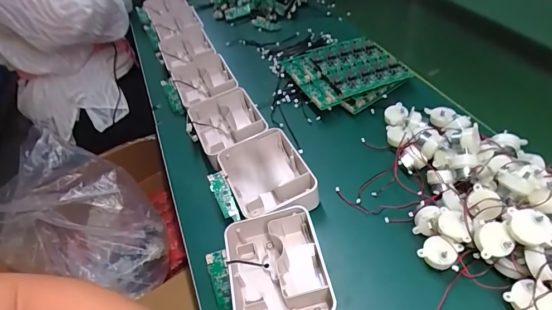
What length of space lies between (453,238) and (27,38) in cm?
88.5

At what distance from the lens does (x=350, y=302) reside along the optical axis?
37.4 cm

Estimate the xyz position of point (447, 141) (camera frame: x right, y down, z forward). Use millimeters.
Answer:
(215, -16, 453)

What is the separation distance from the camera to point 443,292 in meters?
0.361

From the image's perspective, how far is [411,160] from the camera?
45.7 centimetres

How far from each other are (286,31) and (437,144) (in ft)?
1.415

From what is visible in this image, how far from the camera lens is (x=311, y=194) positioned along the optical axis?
45.9cm

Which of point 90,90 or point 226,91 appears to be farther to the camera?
point 90,90

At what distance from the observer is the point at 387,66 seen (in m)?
0.570

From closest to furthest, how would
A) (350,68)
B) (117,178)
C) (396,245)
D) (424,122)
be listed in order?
(396,245) → (424,122) → (350,68) → (117,178)

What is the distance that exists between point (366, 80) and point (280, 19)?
32.7 cm

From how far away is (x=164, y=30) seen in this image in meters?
0.863

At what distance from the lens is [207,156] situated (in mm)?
513

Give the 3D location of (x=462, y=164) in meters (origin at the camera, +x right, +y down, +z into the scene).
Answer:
(0.209, 0.011, 0.405)

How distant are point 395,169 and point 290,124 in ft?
0.615

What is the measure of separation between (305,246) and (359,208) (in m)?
0.084

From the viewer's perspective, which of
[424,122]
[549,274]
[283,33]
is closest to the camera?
[549,274]

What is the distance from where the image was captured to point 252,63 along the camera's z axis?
734 mm

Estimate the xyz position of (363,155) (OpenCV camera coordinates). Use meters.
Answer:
(0.119, 0.001, 0.491)

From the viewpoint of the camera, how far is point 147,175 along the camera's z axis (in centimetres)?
101.8

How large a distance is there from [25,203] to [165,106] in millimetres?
407

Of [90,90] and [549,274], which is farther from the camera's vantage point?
[90,90]

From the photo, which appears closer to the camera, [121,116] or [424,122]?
[424,122]
